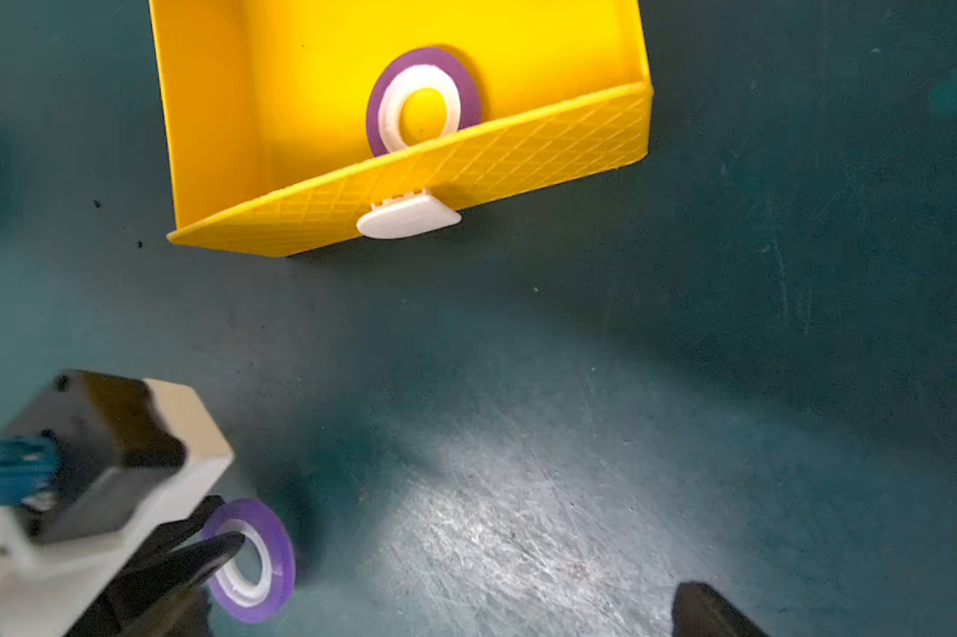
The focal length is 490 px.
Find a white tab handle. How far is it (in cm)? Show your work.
Location: (408, 218)
Endpoints: (357, 229), (446, 206)
Apparent size = sqrt((446 - 357)**2 + (229 - 206)**2) = 92 px
Real size ~ 3.6 cm
Depth = focal length * real size / apparent size = 490 * 3.6 / 92 = 19.2 cm
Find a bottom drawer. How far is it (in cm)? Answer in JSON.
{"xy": [470, 163], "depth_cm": 17.1}
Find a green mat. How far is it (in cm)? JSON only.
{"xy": [700, 367], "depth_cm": 18.7}
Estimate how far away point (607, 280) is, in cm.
20.0
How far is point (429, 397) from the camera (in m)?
0.228
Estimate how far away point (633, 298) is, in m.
0.196
